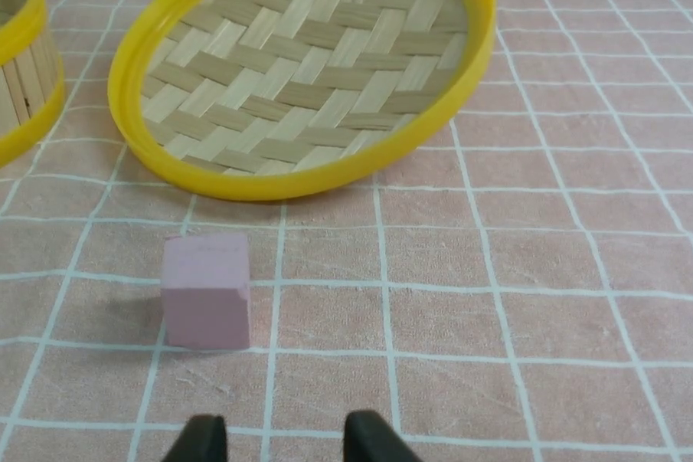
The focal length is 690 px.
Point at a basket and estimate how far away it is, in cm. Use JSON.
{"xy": [289, 90], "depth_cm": 42.7}
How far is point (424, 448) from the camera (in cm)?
25.7
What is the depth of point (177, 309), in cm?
27.9
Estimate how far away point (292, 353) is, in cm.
29.4
